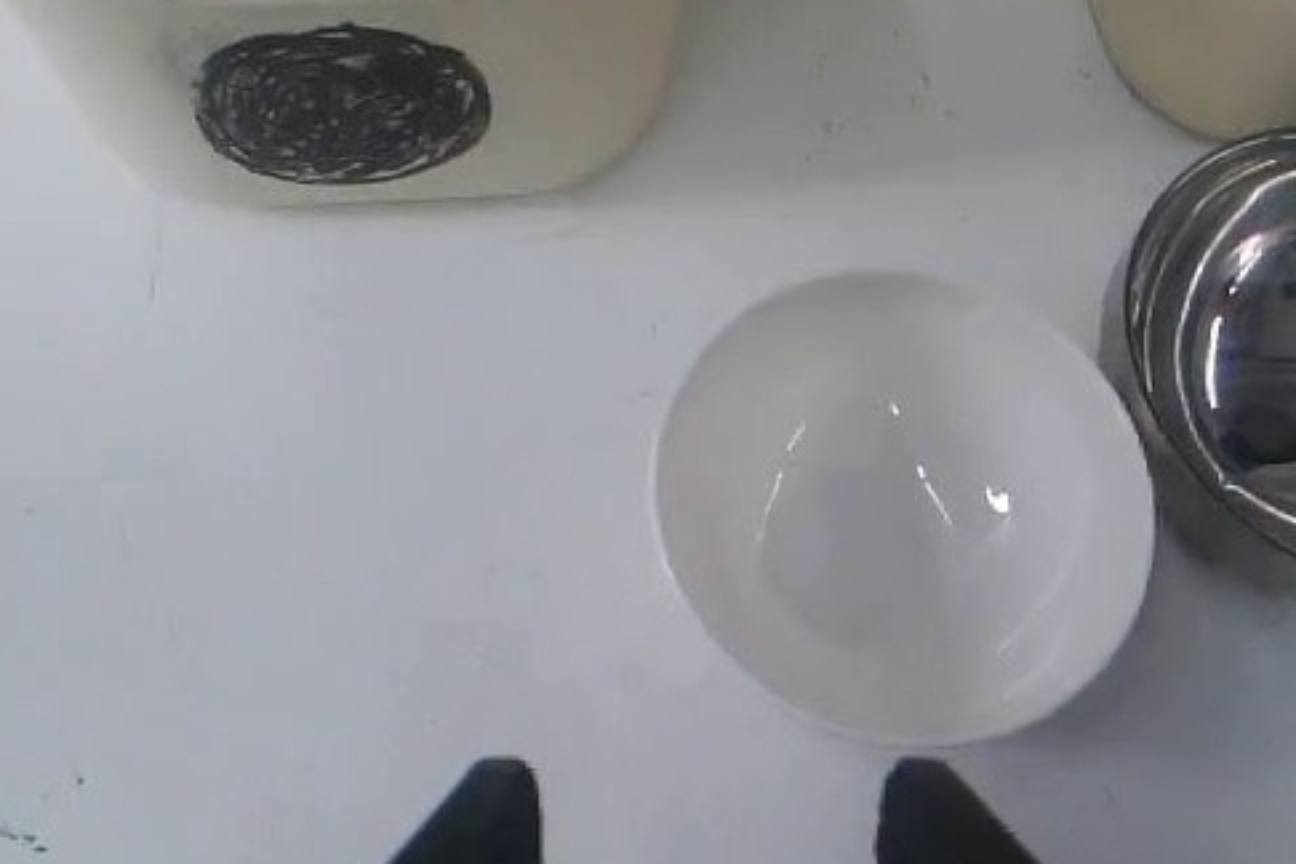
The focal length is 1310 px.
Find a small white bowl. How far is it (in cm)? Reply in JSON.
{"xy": [905, 513], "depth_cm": 34.1}
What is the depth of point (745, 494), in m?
0.337
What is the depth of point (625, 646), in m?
0.321
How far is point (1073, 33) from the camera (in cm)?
40.5
